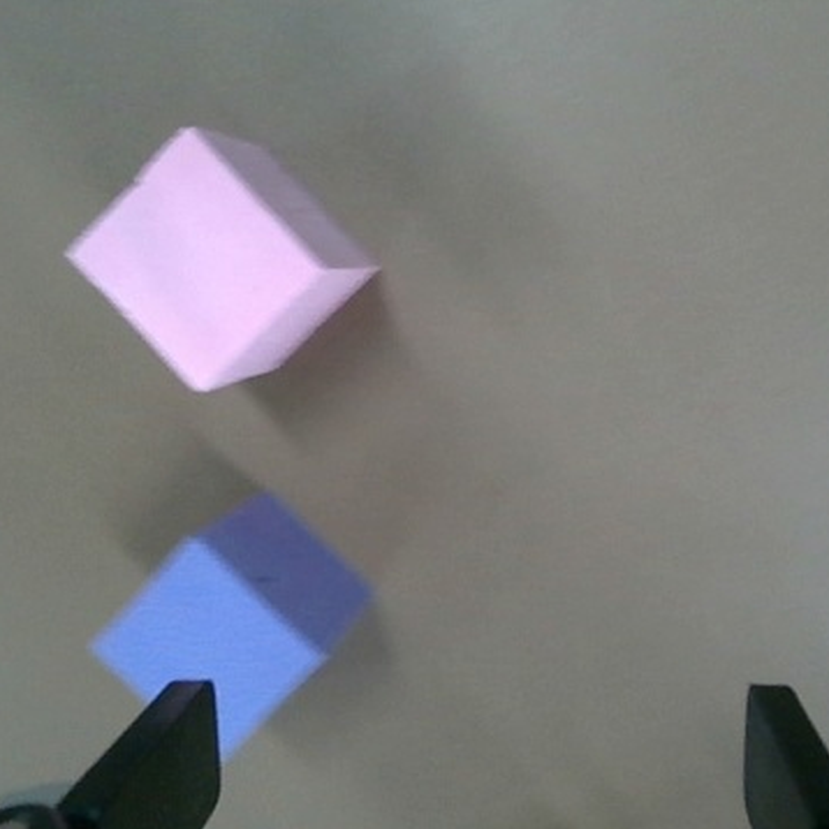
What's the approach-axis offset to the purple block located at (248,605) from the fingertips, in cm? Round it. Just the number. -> 14
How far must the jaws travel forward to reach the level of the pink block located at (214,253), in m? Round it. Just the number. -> 0.13
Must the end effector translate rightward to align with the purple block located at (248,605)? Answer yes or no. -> No.
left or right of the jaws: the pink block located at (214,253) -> left
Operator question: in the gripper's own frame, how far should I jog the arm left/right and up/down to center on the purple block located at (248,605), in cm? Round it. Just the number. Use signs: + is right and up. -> -9, -2
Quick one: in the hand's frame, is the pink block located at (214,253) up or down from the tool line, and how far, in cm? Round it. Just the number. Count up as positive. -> 10
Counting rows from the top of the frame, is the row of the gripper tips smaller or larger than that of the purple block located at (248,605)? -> Larger.
